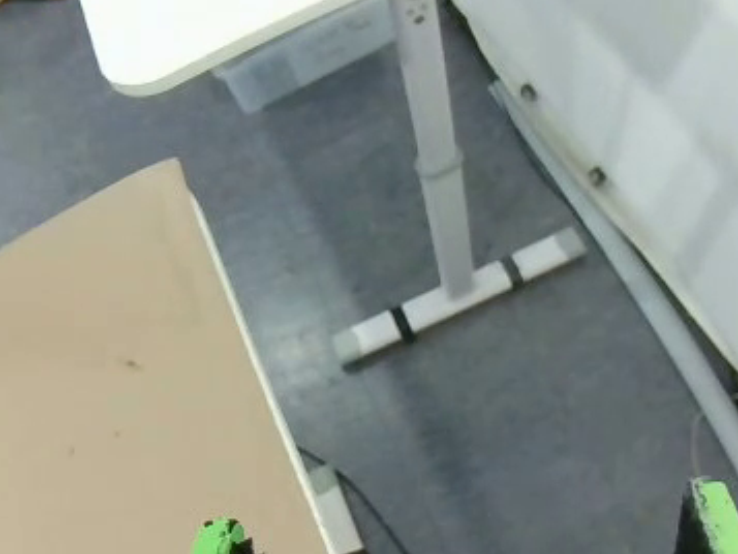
- distance camera to point (344, 356) (m): 1.41
- depth reading for point (174, 509) (m): 0.37
- d(point (251, 249), point (569, 513)) (m): 0.82
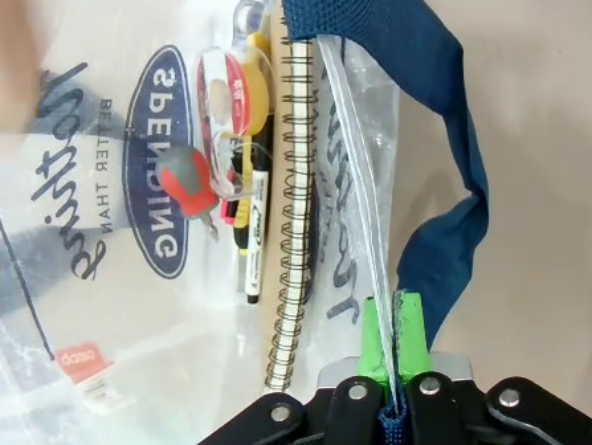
- distance camera to point (513, 31) (m): 0.27
- depth reading for point (482, 23) (m): 0.28
- d(point (509, 205), point (383, 319)) (m): 0.21
